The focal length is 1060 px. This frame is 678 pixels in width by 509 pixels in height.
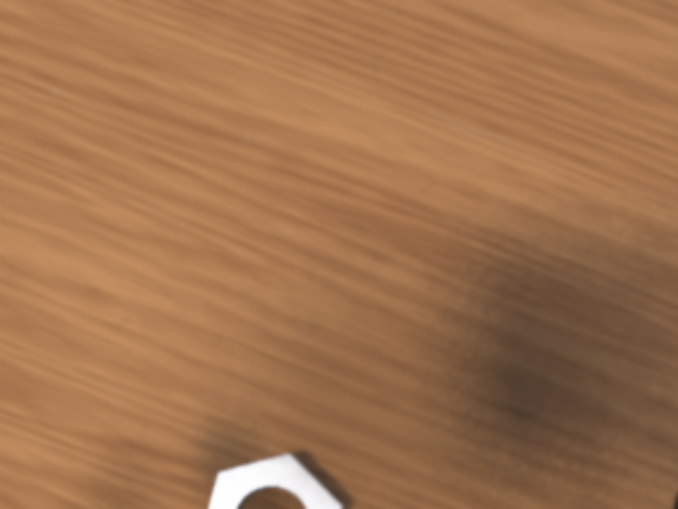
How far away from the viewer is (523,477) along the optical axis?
0.756ft

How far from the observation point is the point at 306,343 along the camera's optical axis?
23.6cm

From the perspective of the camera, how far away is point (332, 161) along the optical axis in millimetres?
247

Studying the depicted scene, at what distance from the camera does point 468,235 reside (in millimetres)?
243

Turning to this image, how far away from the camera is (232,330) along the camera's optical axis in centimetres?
23.6

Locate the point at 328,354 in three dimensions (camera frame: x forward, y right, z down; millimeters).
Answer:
(235, -2, 22)

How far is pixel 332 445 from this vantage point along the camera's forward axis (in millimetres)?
231

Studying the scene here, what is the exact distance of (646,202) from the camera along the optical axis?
9.71 inches

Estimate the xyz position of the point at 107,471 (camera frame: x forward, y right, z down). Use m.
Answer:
(0.227, -0.051, 0.047)

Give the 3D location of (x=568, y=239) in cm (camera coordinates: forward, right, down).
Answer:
(24.4, 5.1, -0.3)

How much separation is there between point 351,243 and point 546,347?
49 millimetres

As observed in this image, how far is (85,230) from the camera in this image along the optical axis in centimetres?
24.1

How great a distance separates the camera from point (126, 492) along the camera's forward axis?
0.226 metres
